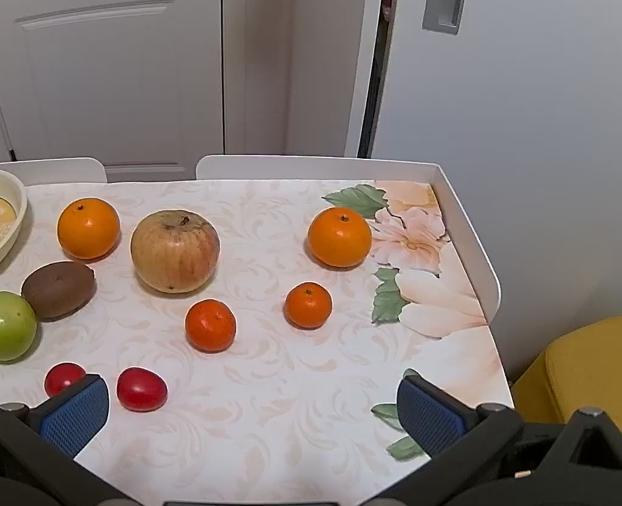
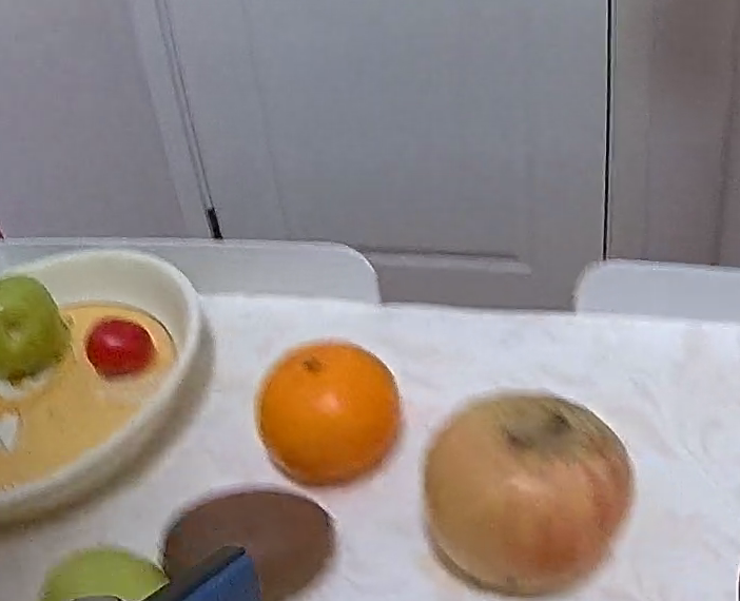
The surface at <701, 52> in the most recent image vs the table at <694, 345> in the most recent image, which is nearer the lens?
table at <694, 345> in the most recent image

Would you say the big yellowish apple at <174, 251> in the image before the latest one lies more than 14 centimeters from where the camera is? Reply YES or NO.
YES

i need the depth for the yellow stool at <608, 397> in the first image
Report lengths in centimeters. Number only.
70.3

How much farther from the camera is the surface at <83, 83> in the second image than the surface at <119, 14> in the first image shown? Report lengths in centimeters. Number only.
16.3

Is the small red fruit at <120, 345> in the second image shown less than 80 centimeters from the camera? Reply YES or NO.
YES

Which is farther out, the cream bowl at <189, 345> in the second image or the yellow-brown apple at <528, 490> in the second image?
cream bowl

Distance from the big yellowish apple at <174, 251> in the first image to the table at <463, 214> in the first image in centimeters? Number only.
28.1

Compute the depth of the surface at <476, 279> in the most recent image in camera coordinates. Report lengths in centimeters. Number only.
148.3

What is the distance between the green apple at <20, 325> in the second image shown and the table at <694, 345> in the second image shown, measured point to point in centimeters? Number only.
35.0

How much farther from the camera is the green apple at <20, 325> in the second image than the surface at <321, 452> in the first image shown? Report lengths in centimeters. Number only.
10.9

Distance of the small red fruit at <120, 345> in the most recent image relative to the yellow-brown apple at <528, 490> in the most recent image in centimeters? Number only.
24.0

